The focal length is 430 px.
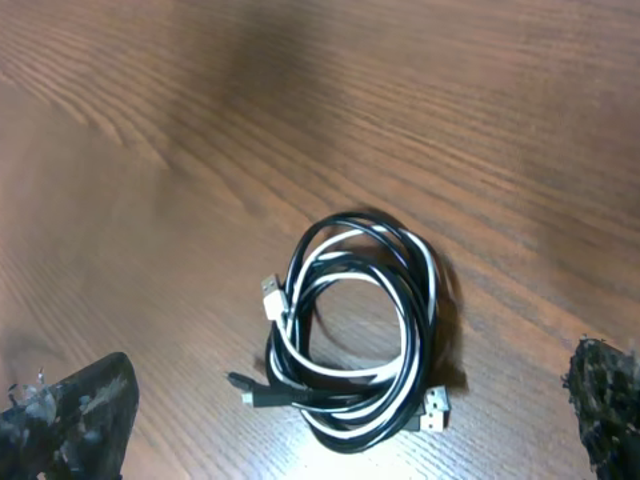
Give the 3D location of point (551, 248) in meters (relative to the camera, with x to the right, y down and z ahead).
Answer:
(0.120, 0.005, 0.218)

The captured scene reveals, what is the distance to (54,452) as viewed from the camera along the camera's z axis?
2.82 inches

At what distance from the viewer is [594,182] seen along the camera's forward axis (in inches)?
8.45

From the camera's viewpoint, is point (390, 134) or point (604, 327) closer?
point (604, 327)

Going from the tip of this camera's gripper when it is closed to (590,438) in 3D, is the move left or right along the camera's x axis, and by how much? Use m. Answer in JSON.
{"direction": "right", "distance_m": 0.050}

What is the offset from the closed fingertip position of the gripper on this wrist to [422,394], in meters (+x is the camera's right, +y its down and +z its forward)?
(0.046, 0.042, 0.117)

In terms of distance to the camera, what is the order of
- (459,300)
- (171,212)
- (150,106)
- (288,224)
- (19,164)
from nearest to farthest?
(459,300) < (288,224) < (171,212) < (150,106) < (19,164)

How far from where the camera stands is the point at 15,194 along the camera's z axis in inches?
17.97

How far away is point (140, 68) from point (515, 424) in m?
0.411

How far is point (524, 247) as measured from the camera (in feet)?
0.735

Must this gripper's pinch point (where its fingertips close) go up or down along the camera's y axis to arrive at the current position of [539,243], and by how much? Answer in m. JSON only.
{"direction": "up", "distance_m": 0.033}

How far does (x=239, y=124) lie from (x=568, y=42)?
22.6cm

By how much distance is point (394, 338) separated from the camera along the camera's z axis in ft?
0.808

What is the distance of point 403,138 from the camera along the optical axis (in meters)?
0.269

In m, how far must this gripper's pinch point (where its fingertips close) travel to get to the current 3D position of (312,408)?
0.149

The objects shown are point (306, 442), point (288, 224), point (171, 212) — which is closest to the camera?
point (306, 442)

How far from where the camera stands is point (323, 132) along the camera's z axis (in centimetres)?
29.7

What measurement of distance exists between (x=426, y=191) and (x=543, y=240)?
0.231 ft

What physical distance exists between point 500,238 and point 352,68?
0.154m

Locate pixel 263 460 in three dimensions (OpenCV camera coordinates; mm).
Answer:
(-35, 136, 269)

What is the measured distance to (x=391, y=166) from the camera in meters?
0.269

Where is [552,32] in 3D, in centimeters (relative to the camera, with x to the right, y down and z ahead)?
(13.4, -11.9, 23.9)

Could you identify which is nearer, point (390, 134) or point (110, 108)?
point (390, 134)

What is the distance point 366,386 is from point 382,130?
157 mm

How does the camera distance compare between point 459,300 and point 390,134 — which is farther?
point 390,134

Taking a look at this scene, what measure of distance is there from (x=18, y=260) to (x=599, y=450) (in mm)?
492

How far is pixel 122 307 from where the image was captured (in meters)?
0.352
